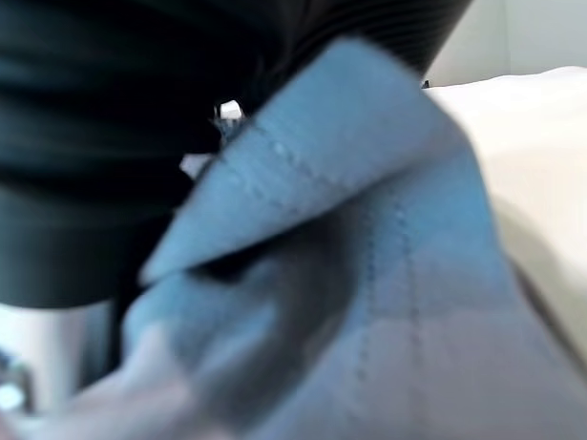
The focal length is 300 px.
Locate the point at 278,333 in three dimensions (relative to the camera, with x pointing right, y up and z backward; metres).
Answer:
(-0.004, -0.029, -0.076)

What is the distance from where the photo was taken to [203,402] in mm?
70

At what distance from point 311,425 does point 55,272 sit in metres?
0.07

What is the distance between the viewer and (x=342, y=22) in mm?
88

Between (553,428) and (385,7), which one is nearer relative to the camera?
(553,428)

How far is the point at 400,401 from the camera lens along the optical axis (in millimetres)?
63

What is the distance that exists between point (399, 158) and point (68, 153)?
0.08 metres

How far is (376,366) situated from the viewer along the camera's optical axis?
6.7 centimetres

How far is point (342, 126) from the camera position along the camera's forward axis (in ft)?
0.26

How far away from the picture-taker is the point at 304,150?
0.254 feet

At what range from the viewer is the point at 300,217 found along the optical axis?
84 millimetres

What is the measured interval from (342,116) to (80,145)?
0.06 metres

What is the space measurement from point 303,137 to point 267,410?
64 millimetres

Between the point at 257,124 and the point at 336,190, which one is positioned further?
the point at 336,190

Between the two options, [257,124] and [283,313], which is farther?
[283,313]

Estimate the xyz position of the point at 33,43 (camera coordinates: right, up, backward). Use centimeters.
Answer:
(-4.7, 3.2, -5.4)

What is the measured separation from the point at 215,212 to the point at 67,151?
0.116ft

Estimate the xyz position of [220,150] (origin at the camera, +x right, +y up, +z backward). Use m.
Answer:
(-0.016, 0.016, -0.067)

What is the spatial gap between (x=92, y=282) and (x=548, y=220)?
157 millimetres

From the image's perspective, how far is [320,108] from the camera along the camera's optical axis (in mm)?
76

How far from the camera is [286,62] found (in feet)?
0.28
